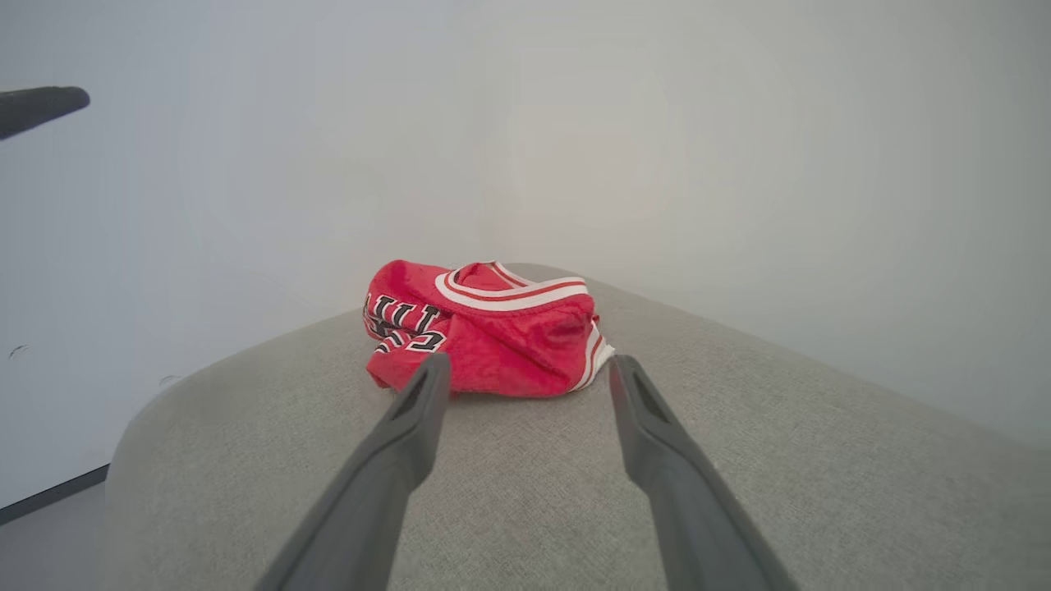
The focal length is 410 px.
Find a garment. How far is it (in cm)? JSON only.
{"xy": [512, 327], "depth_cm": 28.3}
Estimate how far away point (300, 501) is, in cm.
24.4
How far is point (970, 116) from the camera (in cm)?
33.0
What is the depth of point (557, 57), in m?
0.65
